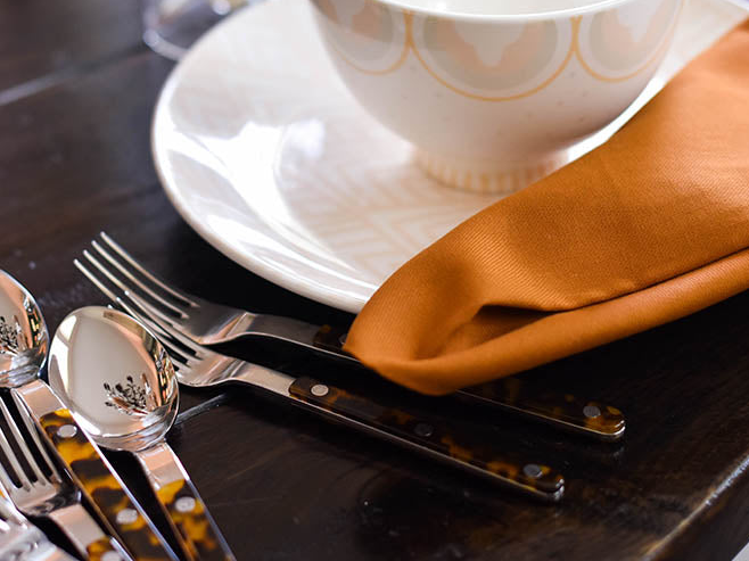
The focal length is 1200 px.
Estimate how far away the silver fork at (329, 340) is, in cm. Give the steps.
Endpoints: (82, 253), (621, 437)
Actual size ≈ 22.5 cm
Size in the image = √((621 − 82)² + (437 − 253)²) = 570 px
Distance = focal length × actual size ÷ size in the image = 1200 × 22.5 ÷ 570 = 47.4 cm
